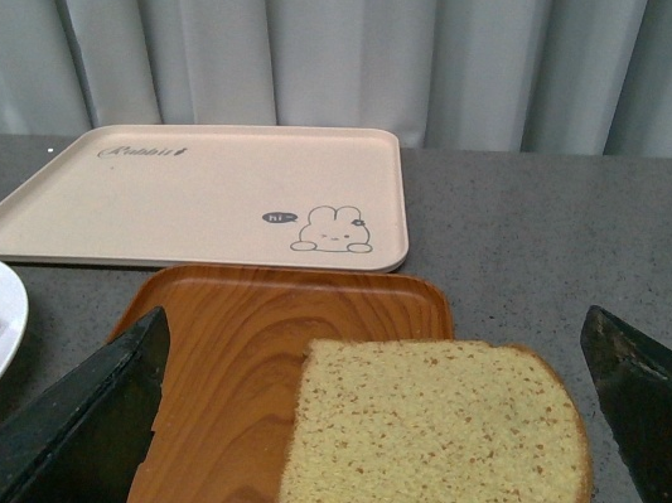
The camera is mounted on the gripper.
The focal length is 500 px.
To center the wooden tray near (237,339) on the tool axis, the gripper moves 0.068m to the left and 0.180m down.
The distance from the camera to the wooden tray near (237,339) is 0.341m.
